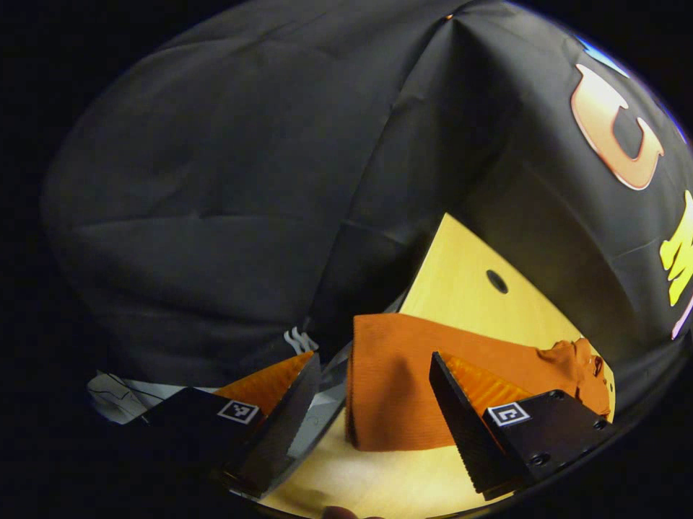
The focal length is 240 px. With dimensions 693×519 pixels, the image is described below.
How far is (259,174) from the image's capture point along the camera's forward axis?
0.32 meters

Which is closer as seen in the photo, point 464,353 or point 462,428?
point 462,428

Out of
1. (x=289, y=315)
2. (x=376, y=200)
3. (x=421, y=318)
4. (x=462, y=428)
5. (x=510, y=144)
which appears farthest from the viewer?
(x=289, y=315)

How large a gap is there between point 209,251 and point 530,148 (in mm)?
606

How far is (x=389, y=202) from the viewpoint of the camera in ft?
1.56

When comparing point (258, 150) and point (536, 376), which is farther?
point (258, 150)

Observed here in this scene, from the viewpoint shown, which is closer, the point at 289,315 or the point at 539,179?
the point at 539,179

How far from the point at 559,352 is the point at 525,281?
0.22 metres

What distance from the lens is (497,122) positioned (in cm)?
27.1

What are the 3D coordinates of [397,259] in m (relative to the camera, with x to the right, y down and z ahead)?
(0.128, -0.001, 0.573)

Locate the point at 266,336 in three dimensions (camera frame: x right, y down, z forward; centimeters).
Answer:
(-25.3, 26.3, 64.1)

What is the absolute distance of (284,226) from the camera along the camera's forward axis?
0.42m

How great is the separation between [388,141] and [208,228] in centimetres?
36.5

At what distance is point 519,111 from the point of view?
227 mm

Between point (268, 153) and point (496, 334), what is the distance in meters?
0.41

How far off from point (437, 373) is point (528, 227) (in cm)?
41.4

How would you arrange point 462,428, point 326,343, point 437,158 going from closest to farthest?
point 462,428, point 437,158, point 326,343

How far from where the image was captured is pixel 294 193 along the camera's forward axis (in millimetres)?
374

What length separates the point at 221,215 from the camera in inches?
13.31

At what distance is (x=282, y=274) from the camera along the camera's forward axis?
0.51 meters

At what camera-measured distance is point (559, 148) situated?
0.723 ft

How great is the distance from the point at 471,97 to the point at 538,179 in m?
0.21

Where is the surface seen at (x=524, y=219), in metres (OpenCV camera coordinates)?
(0.342, -0.093, 0.347)
